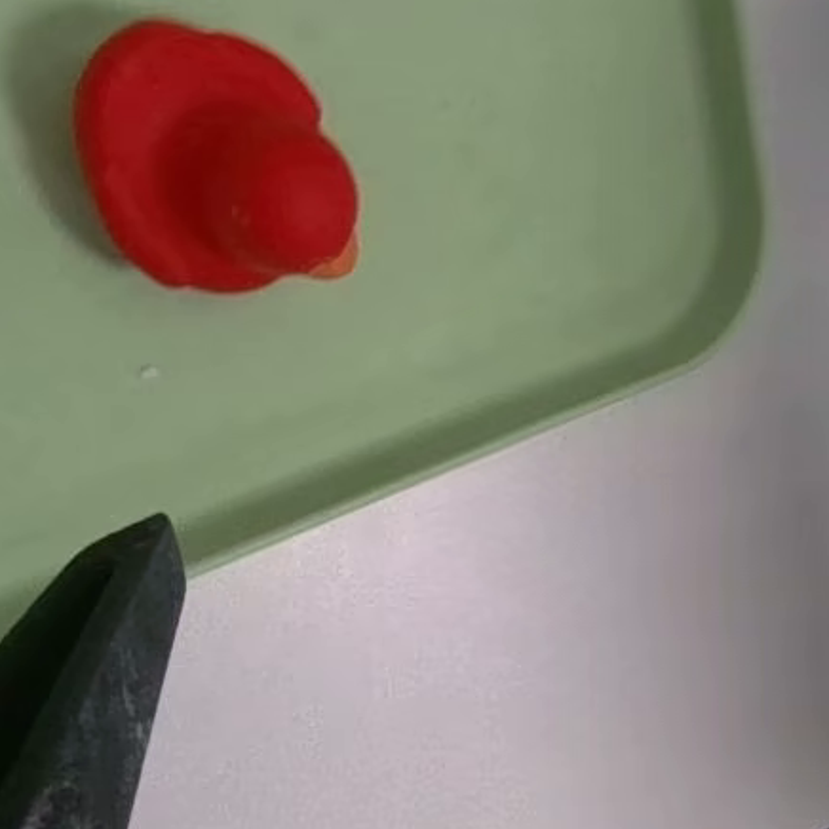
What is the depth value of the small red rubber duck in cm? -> about 20.7 centimeters
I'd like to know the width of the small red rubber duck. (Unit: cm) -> about 4.5 centimeters
